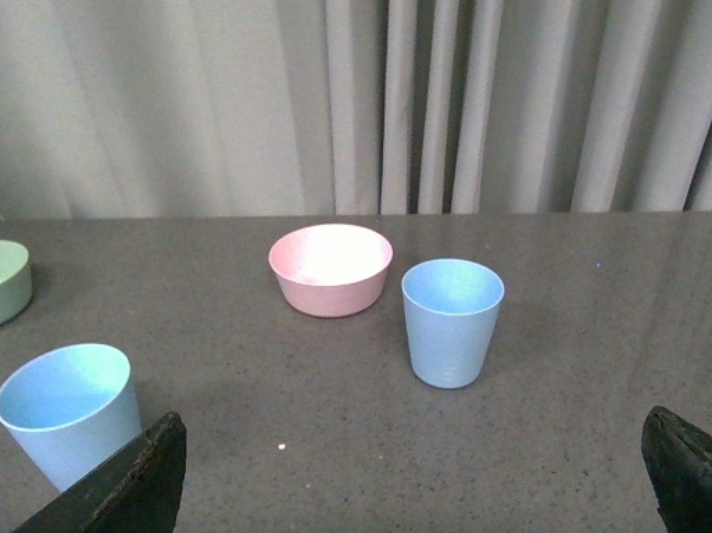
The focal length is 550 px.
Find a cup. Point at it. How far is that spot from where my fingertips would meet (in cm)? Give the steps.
Where the fingertips would meet: at (410, 425), depth ≈ 10.0 cm
Cup: at (451, 294), depth ≈ 45.6 cm
Forward = object depth - fingertip depth = 45.6 - 10.0 = 35.6 cm
Right of the fingertips ≈ 6.2 cm
Down from the fingertips ≈ -2.7 cm
Straight-line distance = sqrt(forward^2 + right^2 + down^2) = sqrt(35.6^2 + 6.2^2 + (-2.7)^2) = 36.2 cm
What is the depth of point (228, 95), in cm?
61.7
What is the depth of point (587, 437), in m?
0.389
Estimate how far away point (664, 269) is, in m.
0.586
